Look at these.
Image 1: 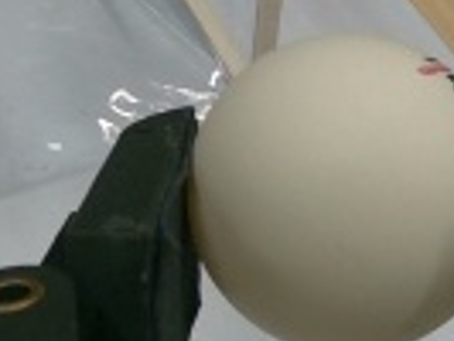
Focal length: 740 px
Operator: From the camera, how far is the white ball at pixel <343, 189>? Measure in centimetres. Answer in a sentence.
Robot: From the viewpoint of this photo, the white ball at pixel <343, 189> is 7.9 cm away.
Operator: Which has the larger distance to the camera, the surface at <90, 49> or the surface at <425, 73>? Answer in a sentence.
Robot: Between the surface at <90, 49> and the surface at <425, 73>, the greater distance from the camera belongs to the surface at <90, 49>.
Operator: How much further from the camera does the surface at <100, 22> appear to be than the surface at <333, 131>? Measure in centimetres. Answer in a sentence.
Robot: Measured from the camera, the surface at <100, 22> sits behind the surface at <333, 131> by 27.5 cm.
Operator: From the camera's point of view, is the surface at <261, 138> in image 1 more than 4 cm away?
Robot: Yep.
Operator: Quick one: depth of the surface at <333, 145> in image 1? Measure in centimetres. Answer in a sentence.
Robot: Looking through the camera, the surface at <333, 145> in image 1 is about 8.0 cm away.
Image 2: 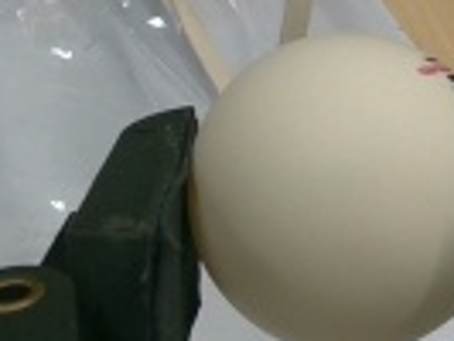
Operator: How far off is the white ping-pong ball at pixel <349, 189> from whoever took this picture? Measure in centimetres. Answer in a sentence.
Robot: The image puts the white ping-pong ball at pixel <349, 189> at a depth of 7.9 cm.
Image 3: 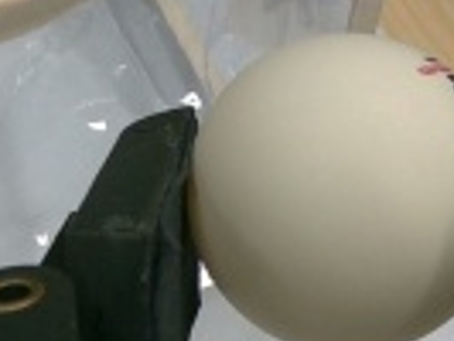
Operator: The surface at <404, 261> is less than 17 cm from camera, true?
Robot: Yep.
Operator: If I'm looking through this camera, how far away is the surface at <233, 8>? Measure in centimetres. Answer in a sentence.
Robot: The camera sees the surface at <233, 8> at a depth of 32.3 cm.
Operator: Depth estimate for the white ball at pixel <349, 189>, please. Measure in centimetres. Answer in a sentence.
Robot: In camera coordinates, the white ball at pixel <349, 189> has a depth of 7.9 cm.
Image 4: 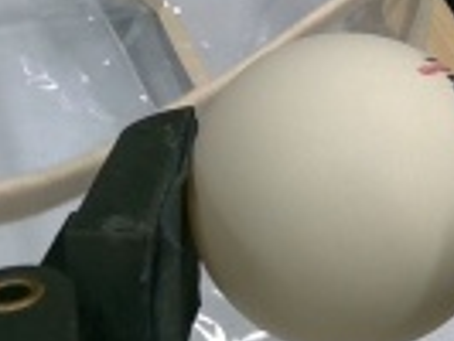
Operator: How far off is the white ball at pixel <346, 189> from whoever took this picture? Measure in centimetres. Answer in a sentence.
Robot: The white ball at pixel <346, 189> sits 8.0 cm from the camera.
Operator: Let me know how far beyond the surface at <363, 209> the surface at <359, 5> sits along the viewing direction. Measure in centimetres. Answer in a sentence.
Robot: Relative to the camera, the surface at <359, 5> is deeper than the surface at <363, 209> by 11.1 cm.
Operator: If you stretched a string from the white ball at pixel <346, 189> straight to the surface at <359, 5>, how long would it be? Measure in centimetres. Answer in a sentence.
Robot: The distance from the white ball at pixel <346, 189> to the surface at <359, 5> is 12.1 cm.
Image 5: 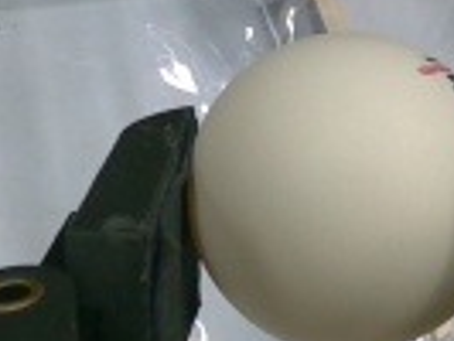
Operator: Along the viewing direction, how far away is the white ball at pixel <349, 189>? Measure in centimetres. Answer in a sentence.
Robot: From the look of it, the white ball at pixel <349, 189> is 7.9 cm from the camera.
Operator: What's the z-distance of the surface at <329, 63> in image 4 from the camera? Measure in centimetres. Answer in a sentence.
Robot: In camera coordinates, the surface at <329, 63> in image 4 has a depth of 8.7 cm.
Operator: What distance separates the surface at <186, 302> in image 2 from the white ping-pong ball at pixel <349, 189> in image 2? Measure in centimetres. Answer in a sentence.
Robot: Measured point to point, the surface at <186, 302> in image 2 and the white ping-pong ball at pixel <349, 189> in image 2 are 2.3 cm apart.
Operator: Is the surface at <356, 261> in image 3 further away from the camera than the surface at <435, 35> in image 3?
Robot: Nope.
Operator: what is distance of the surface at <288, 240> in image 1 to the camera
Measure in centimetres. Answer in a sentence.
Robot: The image puts the surface at <288, 240> in image 1 at a depth of 8.1 cm.
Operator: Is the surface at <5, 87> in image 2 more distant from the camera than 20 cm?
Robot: Yep.
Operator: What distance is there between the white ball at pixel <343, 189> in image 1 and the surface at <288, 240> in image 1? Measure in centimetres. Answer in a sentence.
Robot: Measured in 3D, the distance from the white ball at pixel <343, 189> in image 1 to the surface at <288, 240> in image 1 is 0.8 cm.
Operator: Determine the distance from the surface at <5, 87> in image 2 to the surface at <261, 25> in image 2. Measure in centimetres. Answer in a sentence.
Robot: Between the surface at <5, 87> in image 2 and the surface at <261, 25> in image 2, the distance is 12.5 cm.
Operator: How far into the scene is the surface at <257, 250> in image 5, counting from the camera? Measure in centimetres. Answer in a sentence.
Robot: The estimated depth of the surface at <257, 250> in image 5 from the camera is 8.2 cm.
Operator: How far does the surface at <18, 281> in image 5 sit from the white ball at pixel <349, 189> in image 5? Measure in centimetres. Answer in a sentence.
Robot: From the white ball at pixel <349, 189> in image 5 to the surface at <18, 281> in image 5 it is 3.4 cm.
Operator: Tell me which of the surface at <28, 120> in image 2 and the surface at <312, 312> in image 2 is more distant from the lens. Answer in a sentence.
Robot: Of the two, the surface at <28, 120> in image 2 and the surface at <312, 312> in image 2, the farther is the surface at <28, 120> in image 2.
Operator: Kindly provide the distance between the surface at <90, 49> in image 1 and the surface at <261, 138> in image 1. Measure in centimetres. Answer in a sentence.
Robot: The surface at <90, 49> in image 1 and the surface at <261, 138> in image 1 are 27.6 cm apart.
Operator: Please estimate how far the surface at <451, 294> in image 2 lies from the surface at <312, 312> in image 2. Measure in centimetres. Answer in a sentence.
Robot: The direct distance between the surface at <451, 294> in image 2 and the surface at <312, 312> in image 2 works out to 1.6 cm.
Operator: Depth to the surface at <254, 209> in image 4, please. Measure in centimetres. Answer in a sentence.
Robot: The depth of the surface at <254, 209> in image 4 is 8.3 cm.
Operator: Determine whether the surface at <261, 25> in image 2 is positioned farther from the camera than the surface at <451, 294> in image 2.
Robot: Yep.
